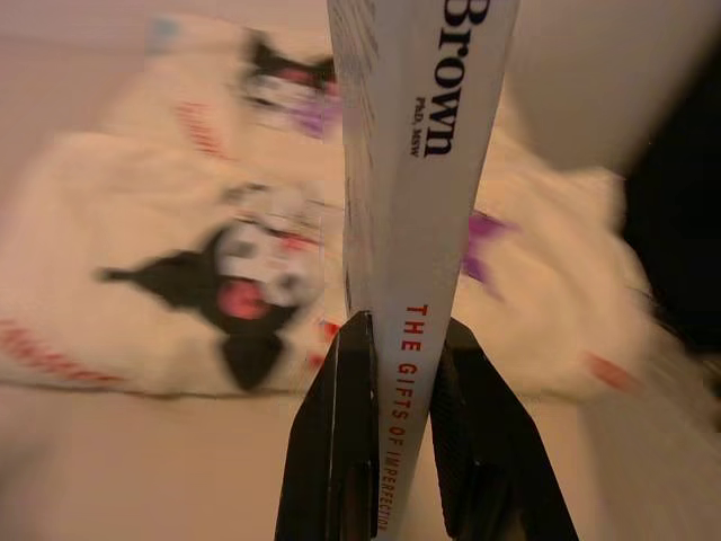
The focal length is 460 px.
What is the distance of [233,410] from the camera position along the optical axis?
0.466 m

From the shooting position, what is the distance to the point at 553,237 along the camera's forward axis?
0.545 m

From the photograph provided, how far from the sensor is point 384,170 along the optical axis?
0.067 meters

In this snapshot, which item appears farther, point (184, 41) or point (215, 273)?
point (184, 41)

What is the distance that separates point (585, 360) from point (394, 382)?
47.9 cm

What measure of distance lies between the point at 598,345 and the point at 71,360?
0.531 metres

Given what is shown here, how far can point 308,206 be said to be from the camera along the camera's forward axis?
0.532 metres

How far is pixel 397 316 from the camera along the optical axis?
0.075 metres

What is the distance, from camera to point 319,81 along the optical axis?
2.723ft

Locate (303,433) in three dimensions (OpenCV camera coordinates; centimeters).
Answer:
(-0.9, 2.5, 6.9)

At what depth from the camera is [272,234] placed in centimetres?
50.2

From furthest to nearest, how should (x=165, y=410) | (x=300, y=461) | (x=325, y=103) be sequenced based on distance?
(x=325, y=103) → (x=165, y=410) → (x=300, y=461)

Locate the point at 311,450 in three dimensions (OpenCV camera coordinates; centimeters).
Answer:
(-0.7, 2.7, 6.7)

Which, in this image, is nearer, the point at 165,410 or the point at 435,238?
the point at 435,238

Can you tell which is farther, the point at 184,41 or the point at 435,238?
the point at 184,41

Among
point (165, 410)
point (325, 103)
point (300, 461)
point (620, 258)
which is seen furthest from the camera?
point (325, 103)

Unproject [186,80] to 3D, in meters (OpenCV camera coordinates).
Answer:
(-0.297, -0.312, 0.771)

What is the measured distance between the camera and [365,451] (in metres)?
0.065

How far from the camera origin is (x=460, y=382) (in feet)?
0.251

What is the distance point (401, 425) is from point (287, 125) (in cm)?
73.2

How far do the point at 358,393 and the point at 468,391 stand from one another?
0.018 m

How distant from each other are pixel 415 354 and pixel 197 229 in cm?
47.6

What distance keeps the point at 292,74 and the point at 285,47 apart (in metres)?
0.072
